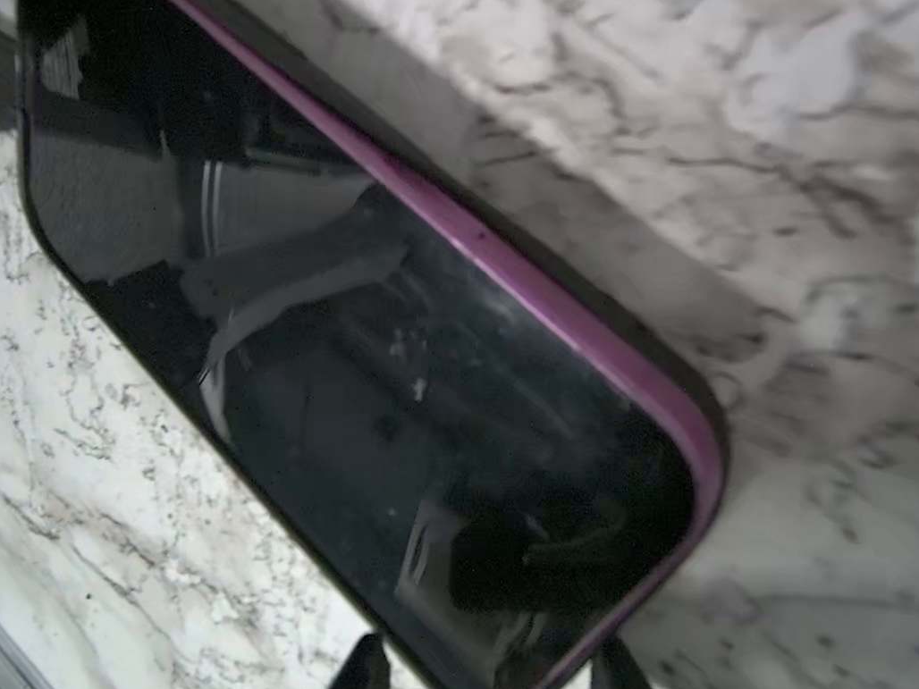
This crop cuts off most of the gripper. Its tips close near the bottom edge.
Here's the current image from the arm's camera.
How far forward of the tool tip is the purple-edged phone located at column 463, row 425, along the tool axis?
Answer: 1.0 cm
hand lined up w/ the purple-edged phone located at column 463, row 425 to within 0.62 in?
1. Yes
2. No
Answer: 2
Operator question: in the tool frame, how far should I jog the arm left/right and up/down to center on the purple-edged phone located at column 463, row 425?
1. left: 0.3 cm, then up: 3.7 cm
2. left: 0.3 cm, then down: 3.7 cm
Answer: 1
